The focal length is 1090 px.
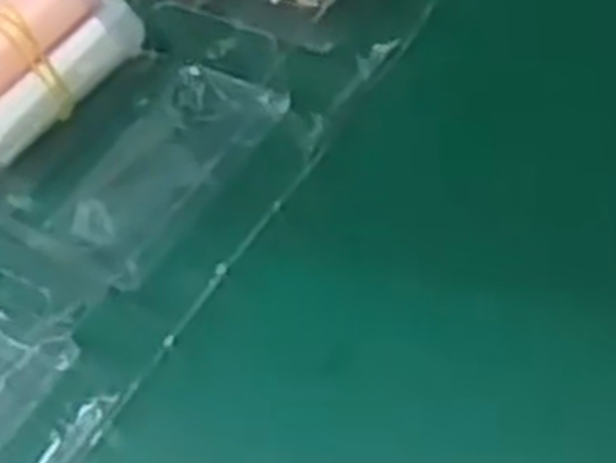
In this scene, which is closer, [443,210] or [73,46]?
[443,210]

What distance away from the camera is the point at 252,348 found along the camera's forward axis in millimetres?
297

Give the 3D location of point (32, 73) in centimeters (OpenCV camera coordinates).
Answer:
(-7.6, -4.5, 34.1)

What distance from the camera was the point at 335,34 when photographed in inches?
13.85

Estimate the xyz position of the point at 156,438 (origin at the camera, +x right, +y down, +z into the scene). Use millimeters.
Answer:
(-37, 53, 286)

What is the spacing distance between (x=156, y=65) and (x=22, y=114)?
45 millimetres

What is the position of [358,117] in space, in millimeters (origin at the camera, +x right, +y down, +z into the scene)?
(16, -34, 336)

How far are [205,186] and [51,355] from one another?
0.06 m

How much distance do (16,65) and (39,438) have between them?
11.3cm

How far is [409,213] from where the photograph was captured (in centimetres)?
31.4

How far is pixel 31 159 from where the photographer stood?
1.151 feet

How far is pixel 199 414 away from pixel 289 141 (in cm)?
8.9

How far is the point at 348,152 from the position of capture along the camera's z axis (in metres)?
0.33

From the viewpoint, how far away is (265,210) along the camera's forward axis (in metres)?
0.32

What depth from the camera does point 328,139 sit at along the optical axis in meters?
0.33

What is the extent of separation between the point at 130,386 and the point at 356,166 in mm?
89

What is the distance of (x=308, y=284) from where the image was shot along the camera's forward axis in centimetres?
30.4

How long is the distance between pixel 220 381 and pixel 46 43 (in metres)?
0.12

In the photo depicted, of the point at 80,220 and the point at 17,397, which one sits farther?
the point at 80,220

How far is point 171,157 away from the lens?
340mm
